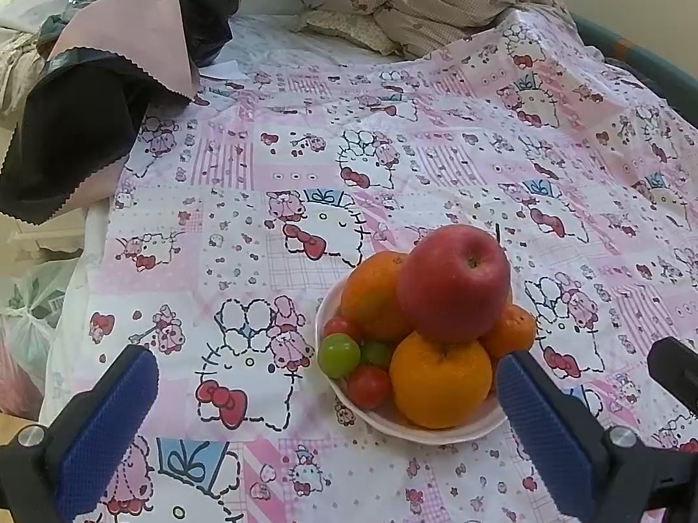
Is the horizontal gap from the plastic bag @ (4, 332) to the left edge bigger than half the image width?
No
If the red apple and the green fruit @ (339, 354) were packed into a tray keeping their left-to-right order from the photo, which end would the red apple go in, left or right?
Right
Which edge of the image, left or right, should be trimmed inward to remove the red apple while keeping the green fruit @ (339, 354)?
Right
